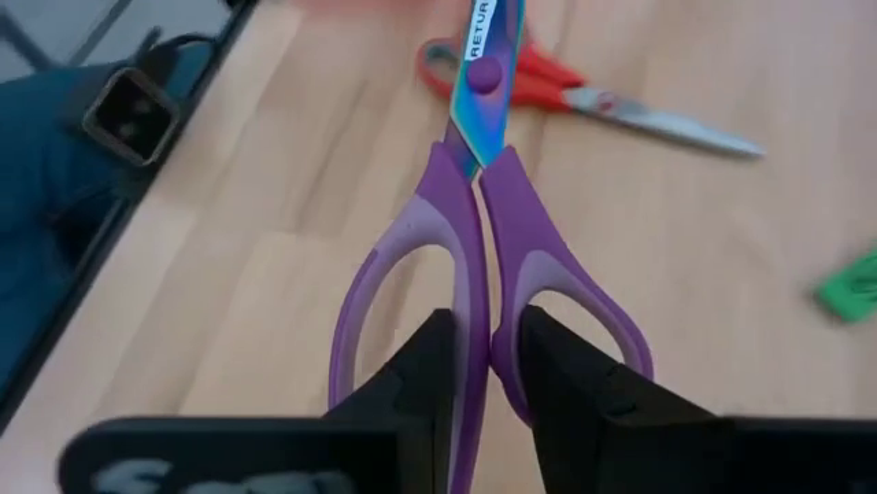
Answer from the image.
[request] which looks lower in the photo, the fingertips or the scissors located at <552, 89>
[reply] The fingertips are lower in the photo.
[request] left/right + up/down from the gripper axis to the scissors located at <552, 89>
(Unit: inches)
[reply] Go 2.0 in to the right and 2.1 in up.
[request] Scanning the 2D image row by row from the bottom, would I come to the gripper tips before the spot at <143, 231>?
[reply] Yes.
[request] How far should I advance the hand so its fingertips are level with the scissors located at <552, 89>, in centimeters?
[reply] Around 16.4 cm forward.
